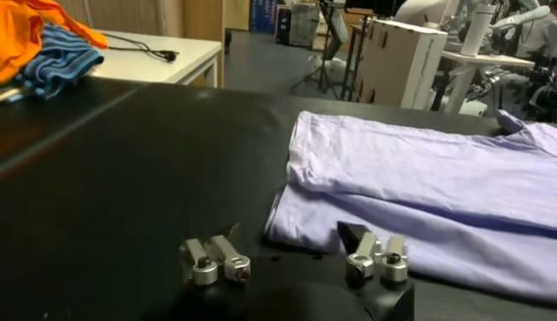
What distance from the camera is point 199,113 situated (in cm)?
44.4

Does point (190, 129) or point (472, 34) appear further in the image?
point (472, 34)

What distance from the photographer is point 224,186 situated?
11.48 inches

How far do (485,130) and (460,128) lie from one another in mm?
46

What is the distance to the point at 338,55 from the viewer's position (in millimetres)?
4139

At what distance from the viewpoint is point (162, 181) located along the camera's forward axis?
11.35 inches

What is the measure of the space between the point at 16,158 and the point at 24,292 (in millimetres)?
193

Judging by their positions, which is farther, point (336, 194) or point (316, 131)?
point (316, 131)

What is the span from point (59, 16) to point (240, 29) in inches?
280.54

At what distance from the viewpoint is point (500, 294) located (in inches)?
8.13

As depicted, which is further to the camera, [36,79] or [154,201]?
[36,79]

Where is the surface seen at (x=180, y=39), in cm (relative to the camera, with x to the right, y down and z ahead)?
(-35.6, -44.1, 103.0)

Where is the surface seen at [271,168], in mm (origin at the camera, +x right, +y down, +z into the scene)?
(-8, 8, 327)

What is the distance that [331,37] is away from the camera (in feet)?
11.838

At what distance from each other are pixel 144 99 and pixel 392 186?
411 millimetres

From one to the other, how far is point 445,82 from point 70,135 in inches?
95.59

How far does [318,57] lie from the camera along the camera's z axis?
12.423ft

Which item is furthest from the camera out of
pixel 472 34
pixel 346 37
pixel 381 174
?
pixel 346 37

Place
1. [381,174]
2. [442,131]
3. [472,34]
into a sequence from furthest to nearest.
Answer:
1. [472,34]
2. [442,131]
3. [381,174]

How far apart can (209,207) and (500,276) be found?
24.0 cm

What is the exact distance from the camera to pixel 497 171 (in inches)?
14.14

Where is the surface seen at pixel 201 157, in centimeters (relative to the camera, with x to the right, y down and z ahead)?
(-9.1, -0.5, 33.6)

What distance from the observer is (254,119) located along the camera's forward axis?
17.50 inches
